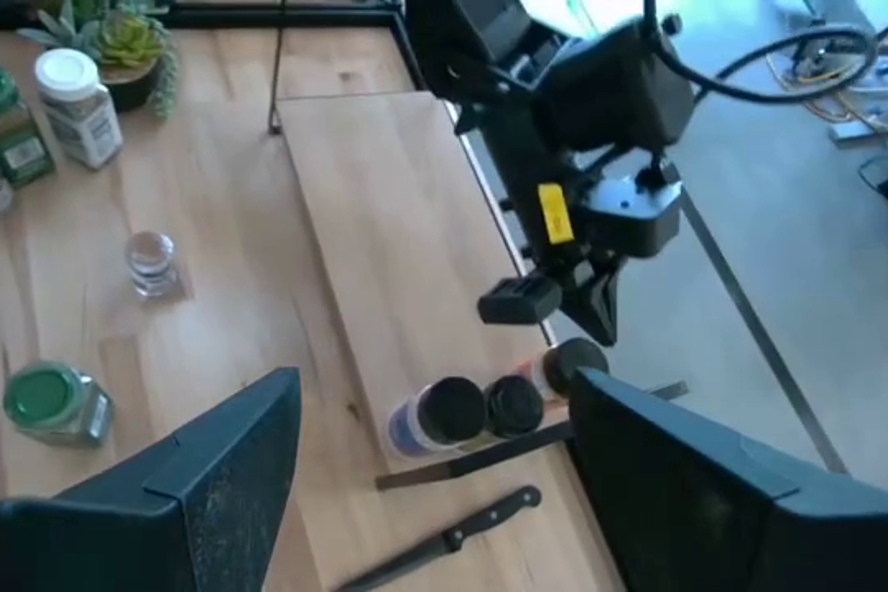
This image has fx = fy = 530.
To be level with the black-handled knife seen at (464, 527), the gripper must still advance 10.9 in.
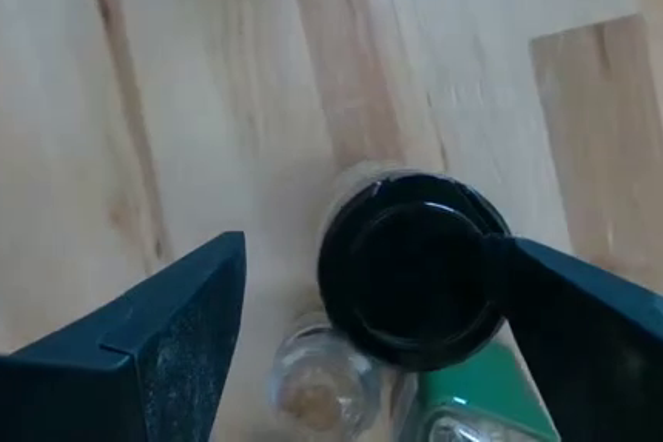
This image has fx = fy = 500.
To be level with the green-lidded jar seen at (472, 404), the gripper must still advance 0.6 in.
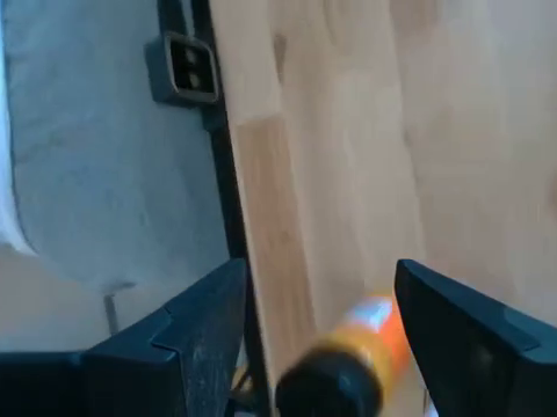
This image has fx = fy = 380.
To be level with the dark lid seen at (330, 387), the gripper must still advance 1.1 in.
